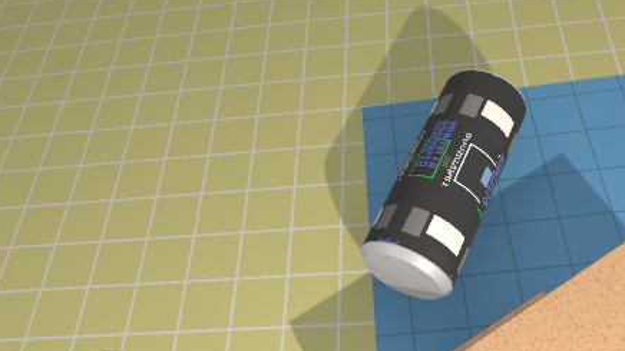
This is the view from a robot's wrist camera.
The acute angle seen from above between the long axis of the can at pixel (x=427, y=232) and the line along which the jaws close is 65 deg.
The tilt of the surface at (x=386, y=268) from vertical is 0 deg.
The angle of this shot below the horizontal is 54 deg.
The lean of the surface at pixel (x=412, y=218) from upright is 86 deg.
